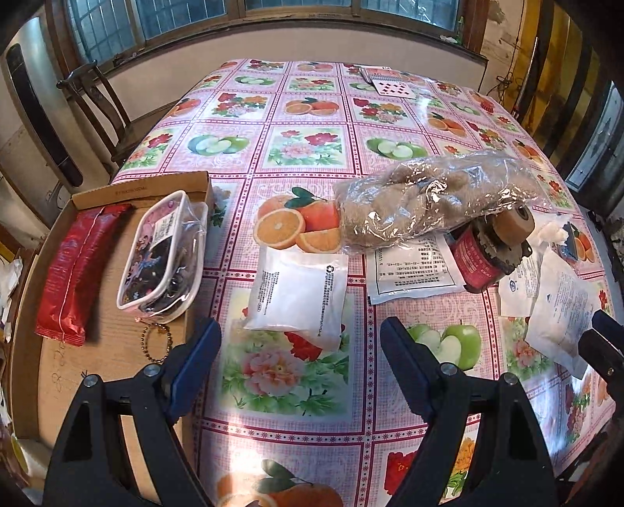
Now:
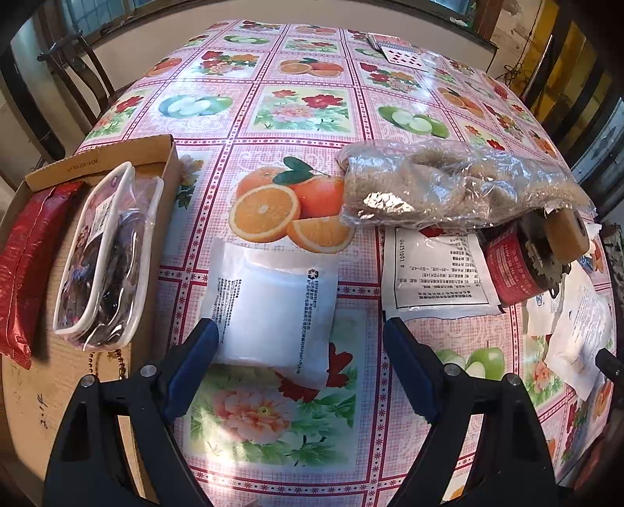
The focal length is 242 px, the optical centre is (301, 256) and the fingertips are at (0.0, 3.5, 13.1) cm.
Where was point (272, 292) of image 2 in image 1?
[301, 281]
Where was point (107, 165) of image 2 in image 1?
[153, 191]
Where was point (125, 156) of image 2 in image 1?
[169, 186]
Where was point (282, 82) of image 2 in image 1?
[288, 123]
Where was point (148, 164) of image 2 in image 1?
[189, 192]
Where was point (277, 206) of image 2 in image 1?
[288, 223]
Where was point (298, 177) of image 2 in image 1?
[303, 202]
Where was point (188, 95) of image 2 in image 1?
[211, 135]
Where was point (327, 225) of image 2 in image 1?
[325, 235]
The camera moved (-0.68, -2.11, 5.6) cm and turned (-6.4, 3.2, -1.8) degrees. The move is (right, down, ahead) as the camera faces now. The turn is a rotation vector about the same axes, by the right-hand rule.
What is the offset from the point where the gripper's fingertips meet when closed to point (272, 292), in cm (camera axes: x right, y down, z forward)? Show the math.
Match in image 1: (301, 281)
Lens distortion: small
Without the rotation = (301, 281) rotated by (6.4, -3.2, 1.8) degrees = (287, 254)
Shift in y = 254 - 292 = -38 px
Pixels from centre = 254 - 256 = -2 px
Depth = (focal length · move down - pixels from centre · move ahead) / shift = (242 · (-2.11) - (-2) · 5.6) / (-38) = (-510.62 - (-11.2)) / (-38) = -499.42 / (-38) = 13.1 cm
Right of the camera = (x - centre x) · depth / focal length = (272 - 301) · 13.1 / 242 = -1.6 cm
Down from the camera = (y - centre y) · depth / focal length = (292 - 256) · 13.1 / 242 = 1.9 cm
From the fingertips = (right, down, depth) - fingertips = (-1.6, 1.9, 13.1) - (0.0, 3.5, 13.1) = (-1.6, -1.6, 0.0) cm
Would the fingertips close on that exact spot? maybe
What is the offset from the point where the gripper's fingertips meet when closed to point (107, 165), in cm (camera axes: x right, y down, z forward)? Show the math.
Match in image 1: (153, 191)
Lens distortion: too large to triangulate
Depth ≈ 13.6 cm
Right of the camera ≈ -15.5 cm
Down from the camera ≈ -7.3 cm
From the fingertips = (right, down, depth) - fingertips = (-15.5, -7.3, 13.6) - (0.0, 3.5, 13.1) = (-15.5, -10.8, 0.5) cm
Would the fingertips close on that exact spot? no
